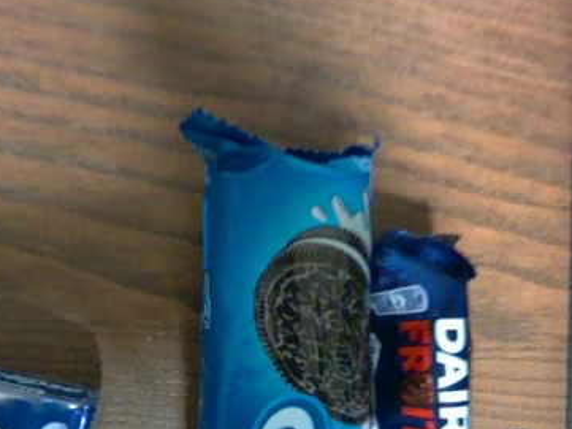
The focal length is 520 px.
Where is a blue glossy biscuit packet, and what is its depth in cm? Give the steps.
Location: (286, 383)
Edges: (202, 335), (366, 335)
Size in the image = 366 - 202 = 164 px
Physical size ≈ 3.9 cm
Distance = focal length × physical size / size in the image = 520 × 3.9 / 164 = 12.4 cm
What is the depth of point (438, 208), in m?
0.169
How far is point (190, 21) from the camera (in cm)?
15.9
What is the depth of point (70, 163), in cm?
14.9
